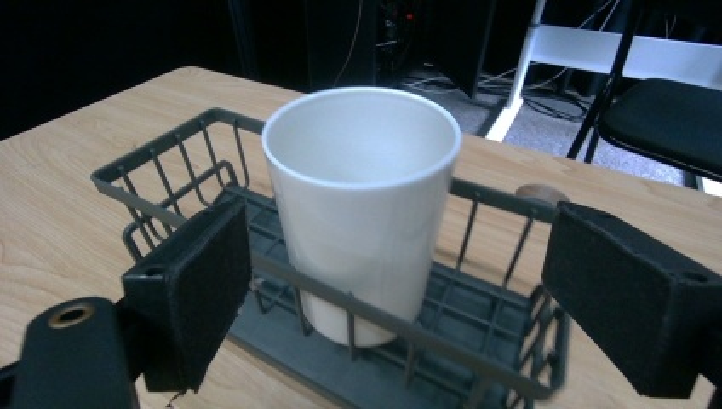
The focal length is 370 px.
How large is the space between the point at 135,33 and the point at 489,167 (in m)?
1.16

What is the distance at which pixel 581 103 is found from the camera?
1.69m

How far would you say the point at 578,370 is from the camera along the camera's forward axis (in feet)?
0.72

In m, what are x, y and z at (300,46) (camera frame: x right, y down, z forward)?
(-0.230, -0.605, 1.422)

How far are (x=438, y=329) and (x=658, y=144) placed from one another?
31.35 inches

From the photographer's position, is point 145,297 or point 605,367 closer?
point 145,297

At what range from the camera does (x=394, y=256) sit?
134 mm

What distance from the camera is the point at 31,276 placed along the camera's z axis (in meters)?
0.27

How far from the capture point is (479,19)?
1395 millimetres

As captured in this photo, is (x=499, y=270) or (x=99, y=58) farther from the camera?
(x=99, y=58)

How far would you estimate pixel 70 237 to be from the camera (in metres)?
0.30

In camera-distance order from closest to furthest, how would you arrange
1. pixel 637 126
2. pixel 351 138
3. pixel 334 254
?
pixel 334 254 < pixel 351 138 < pixel 637 126

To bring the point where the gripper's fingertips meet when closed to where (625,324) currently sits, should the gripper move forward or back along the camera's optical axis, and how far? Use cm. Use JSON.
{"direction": "back", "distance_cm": 4.3}

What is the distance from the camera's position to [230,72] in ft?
4.73

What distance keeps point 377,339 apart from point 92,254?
0.805 ft

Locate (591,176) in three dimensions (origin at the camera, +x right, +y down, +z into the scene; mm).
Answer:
(229, -27, 365)

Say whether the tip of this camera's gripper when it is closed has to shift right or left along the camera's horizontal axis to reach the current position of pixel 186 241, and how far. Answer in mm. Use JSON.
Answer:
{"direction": "left", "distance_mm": 42}

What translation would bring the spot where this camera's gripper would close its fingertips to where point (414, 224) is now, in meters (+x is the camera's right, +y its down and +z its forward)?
(0.010, 0.000, 0.014)

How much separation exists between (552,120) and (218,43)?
141.0cm

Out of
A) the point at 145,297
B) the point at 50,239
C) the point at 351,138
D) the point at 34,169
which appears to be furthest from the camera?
the point at 34,169

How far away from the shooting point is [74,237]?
0.30 m

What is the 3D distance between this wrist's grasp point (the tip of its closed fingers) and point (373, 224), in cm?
0.9

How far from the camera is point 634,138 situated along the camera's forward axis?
29.95 inches

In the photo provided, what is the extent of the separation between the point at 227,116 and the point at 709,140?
36.39 inches

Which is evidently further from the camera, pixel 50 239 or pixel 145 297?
pixel 50 239

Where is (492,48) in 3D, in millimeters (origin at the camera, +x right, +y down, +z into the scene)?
(654, -767, 1817)
